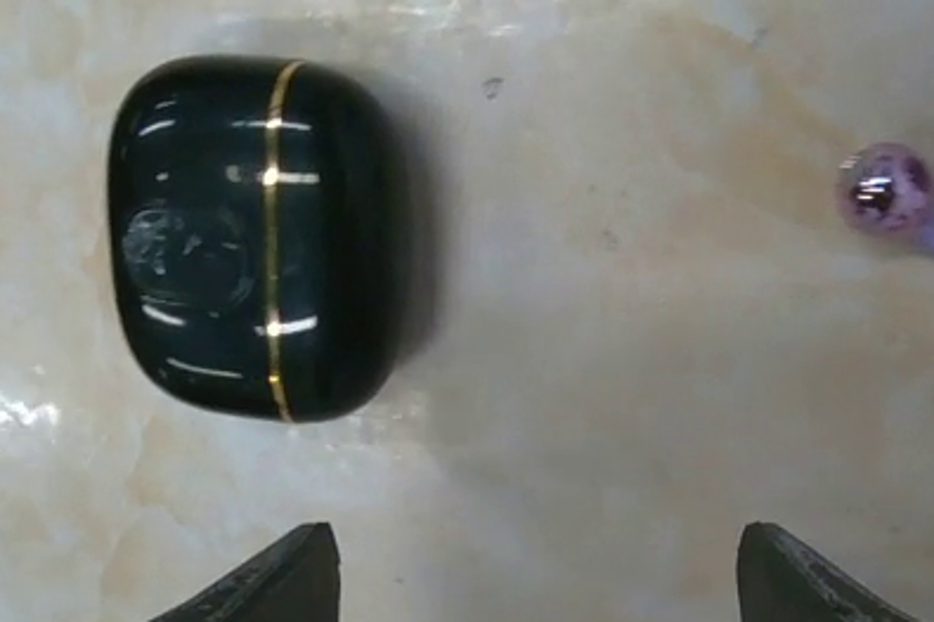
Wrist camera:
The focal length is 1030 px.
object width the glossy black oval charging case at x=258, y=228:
42 mm
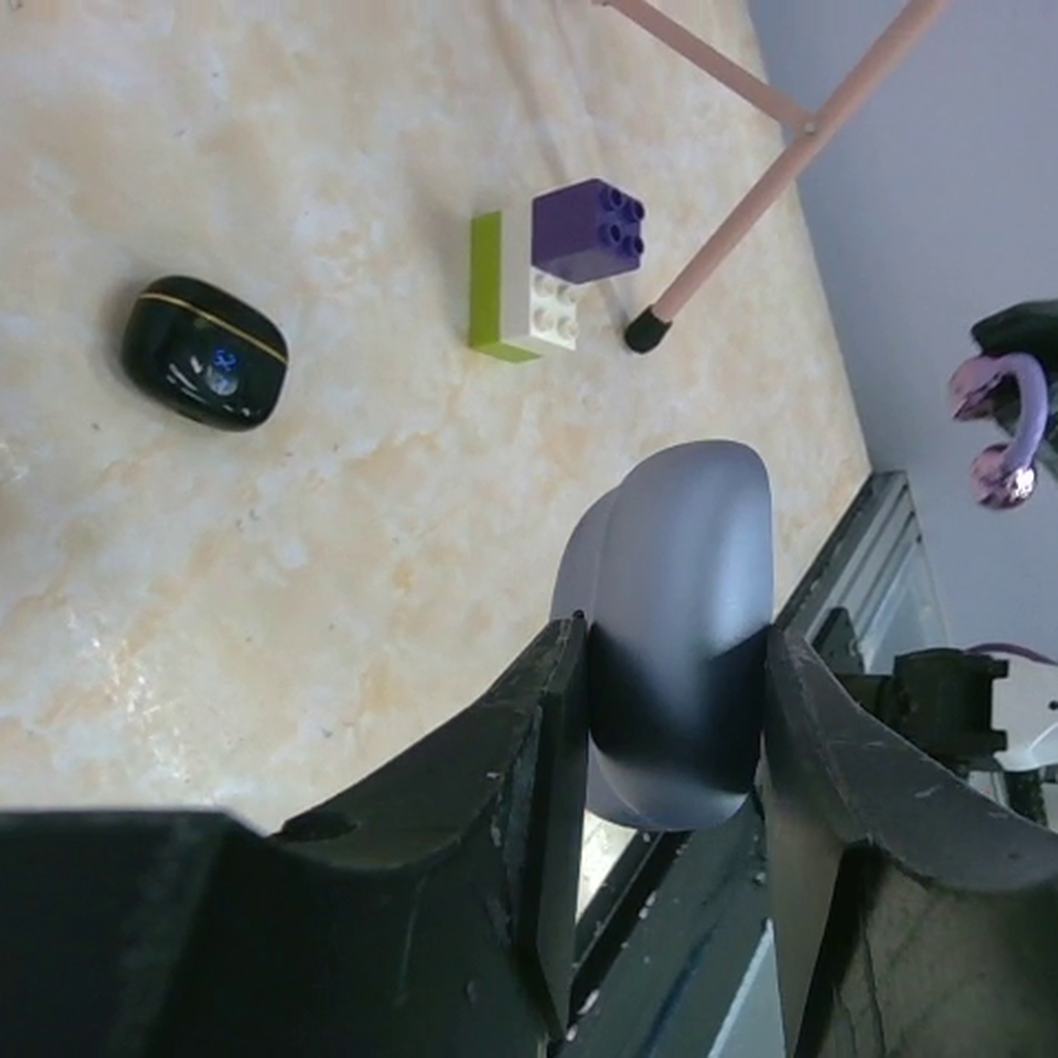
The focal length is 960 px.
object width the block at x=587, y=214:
49 mm
